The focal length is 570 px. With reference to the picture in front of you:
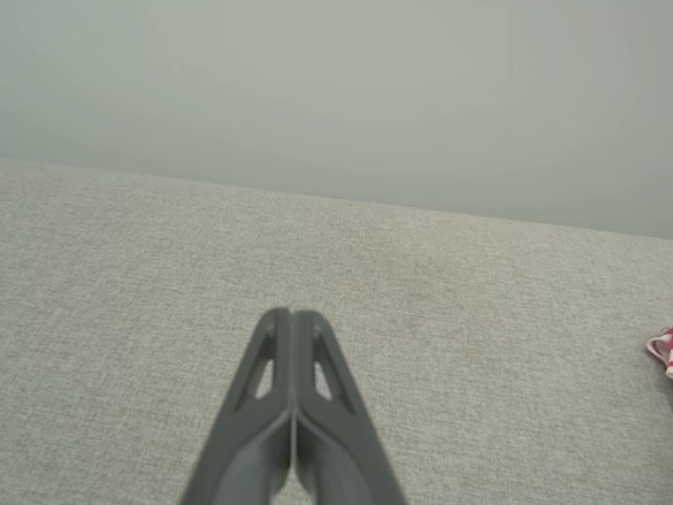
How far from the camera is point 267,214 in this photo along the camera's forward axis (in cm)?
43.0

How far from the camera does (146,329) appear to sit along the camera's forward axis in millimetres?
298

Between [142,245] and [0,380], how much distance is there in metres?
0.132

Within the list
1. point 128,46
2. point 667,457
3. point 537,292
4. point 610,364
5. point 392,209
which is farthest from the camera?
point 128,46

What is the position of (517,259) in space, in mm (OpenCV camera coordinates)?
(124, 6, 413)

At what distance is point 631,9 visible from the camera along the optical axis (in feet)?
1.771

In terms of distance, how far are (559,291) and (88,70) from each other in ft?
1.858

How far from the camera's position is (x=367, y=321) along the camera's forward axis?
328 mm

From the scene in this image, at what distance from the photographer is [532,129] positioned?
2.006ft

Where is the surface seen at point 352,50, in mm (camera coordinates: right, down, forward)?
(14, -206, 591)

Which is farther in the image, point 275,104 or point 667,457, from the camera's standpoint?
point 275,104

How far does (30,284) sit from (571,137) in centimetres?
52.8

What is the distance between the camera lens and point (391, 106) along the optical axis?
618 millimetres

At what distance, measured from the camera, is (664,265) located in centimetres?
43.8

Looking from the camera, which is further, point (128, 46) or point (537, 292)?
point (128, 46)

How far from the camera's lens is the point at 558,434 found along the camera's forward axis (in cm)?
27.7

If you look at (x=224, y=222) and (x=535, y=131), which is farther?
(x=535, y=131)

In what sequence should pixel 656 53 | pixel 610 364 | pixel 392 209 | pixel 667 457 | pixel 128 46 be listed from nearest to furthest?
1. pixel 667 457
2. pixel 610 364
3. pixel 392 209
4. pixel 656 53
5. pixel 128 46

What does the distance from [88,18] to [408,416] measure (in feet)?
1.887

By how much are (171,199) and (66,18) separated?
1.117 feet

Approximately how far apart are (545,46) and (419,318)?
35.9 cm

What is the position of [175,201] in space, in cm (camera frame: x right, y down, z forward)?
(-12.6, -3.9, 43.0)

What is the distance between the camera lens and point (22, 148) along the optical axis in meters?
0.725
